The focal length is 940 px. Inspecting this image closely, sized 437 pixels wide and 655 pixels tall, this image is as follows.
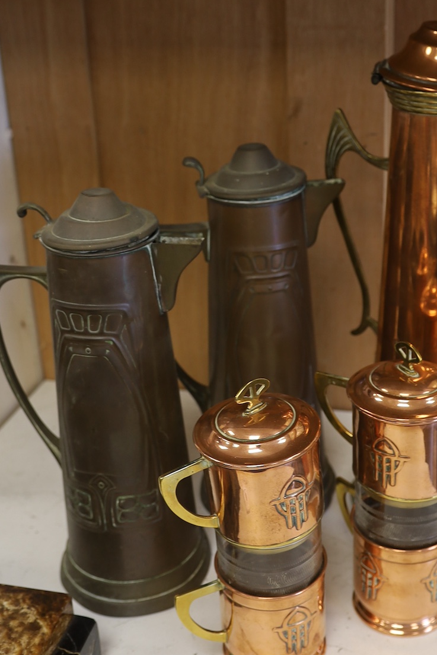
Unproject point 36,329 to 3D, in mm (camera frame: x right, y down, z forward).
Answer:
(-215, 1, 1128)

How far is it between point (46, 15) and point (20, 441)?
1.49 feet

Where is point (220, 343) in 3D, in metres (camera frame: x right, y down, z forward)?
(0.00, 0.01, 0.82)

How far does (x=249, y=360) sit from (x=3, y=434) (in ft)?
1.23

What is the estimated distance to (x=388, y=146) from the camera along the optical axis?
0.96m

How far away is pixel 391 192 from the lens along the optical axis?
0.76 meters

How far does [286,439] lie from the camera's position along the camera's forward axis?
2.10ft

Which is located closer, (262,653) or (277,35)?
(262,653)

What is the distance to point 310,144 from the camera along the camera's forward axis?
0.95 meters

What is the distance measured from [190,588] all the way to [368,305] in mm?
295

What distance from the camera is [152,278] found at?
710 mm

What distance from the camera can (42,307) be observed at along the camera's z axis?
1120mm

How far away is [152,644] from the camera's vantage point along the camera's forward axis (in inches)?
30.0

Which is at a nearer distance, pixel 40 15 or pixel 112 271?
pixel 112 271

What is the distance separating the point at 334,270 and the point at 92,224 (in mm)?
382

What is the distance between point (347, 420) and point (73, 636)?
42cm

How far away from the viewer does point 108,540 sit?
2.50ft

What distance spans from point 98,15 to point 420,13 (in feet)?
1.10

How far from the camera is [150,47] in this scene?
97 cm

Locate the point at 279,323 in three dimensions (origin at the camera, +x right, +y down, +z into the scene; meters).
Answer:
(0.05, 0.00, 0.79)

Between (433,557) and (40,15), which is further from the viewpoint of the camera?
(40,15)
